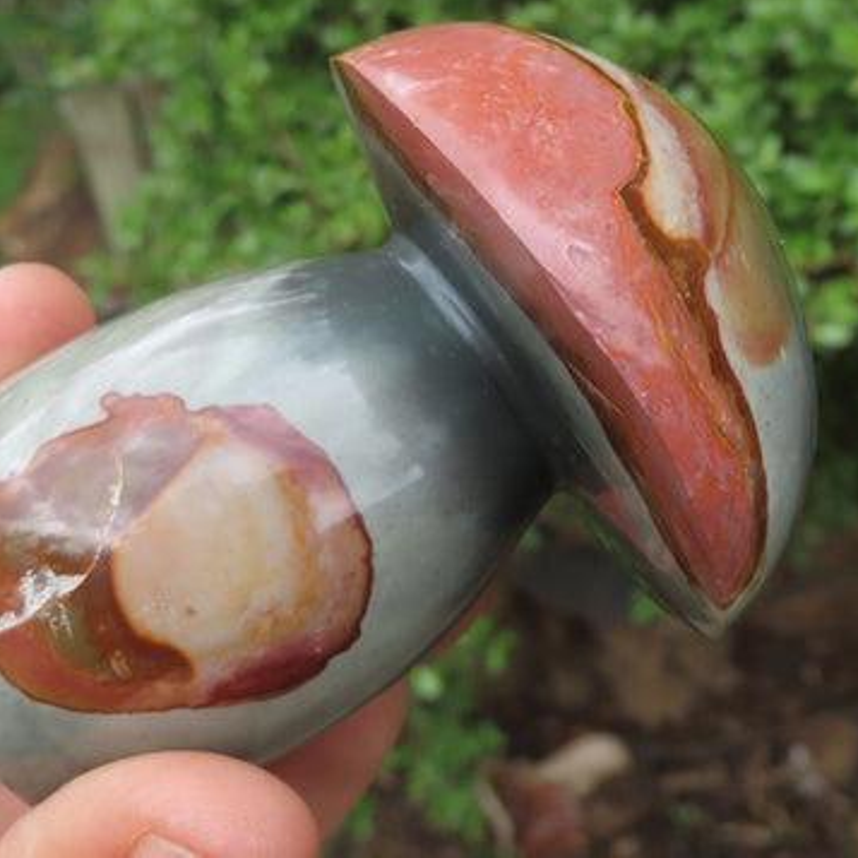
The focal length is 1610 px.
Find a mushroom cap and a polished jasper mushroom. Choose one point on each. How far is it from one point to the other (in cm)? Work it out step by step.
Mushroom cap: at (609, 289), depth ≈ 14.7 cm
Polished jasper mushroom: at (371, 429), depth ≈ 16.5 cm
Difference across the image ≈ 2.6 cm
Depth difference = 16.5 - 14.7 = 1.8 cm
Total distance = √(difference across the image² + depth difference²) = √(2.6² + 1.8²) = 3.2 cm
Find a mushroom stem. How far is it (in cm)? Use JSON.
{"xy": [332, 395], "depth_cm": 16.5}
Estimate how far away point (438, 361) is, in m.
0.17
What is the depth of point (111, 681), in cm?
16.2
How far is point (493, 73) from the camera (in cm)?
15.7
